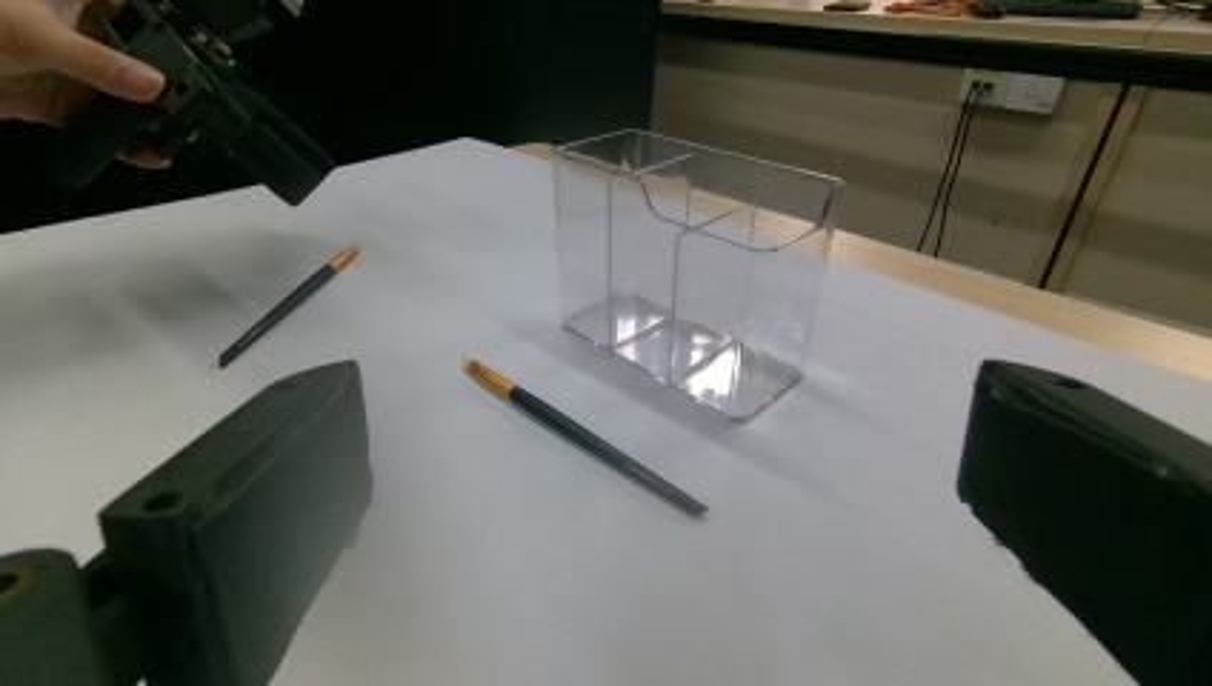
Does a 30 centimetres opening suffice to grasp the organizer across its width? Return a boolean. true
